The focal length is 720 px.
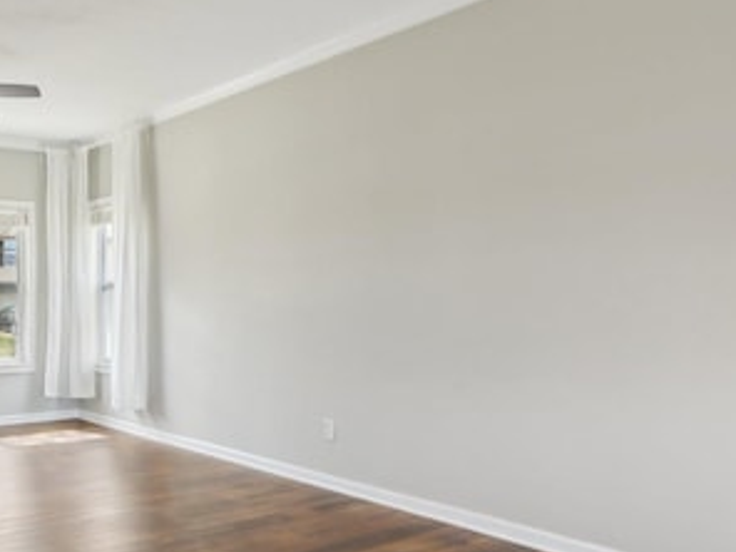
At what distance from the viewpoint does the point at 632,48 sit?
11.5 feet

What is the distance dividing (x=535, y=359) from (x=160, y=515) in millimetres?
2174

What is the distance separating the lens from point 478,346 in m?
3.97

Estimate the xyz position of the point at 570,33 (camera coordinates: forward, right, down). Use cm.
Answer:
(369, 89, -113)

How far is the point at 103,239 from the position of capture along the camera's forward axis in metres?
6.75

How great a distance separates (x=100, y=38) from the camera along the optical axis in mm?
4182

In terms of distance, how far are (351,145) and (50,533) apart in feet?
9.40

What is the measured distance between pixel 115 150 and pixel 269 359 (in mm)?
2565

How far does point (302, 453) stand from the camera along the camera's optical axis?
15.8ft

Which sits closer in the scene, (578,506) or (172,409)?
(578,506)

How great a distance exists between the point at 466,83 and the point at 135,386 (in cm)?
369

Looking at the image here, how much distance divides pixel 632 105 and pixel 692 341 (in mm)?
1055

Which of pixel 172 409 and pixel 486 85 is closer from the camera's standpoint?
pixel 486 85

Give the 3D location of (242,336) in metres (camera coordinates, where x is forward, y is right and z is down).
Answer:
(5.25, -0.96, 0.46)

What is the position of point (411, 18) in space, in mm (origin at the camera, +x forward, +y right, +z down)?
(4248, 198, -1443)

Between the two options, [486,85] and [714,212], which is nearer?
[714,212]

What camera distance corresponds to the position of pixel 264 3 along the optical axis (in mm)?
3935

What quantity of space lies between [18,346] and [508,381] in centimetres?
499

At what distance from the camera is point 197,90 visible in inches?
214

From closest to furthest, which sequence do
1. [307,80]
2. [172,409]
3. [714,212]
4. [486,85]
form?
[714,212]
[486,85]
[307,80]
[172,409]

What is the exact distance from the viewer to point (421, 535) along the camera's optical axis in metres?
3.81

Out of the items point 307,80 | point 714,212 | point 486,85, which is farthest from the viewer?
point 307,80

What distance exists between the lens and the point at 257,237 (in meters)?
5.15
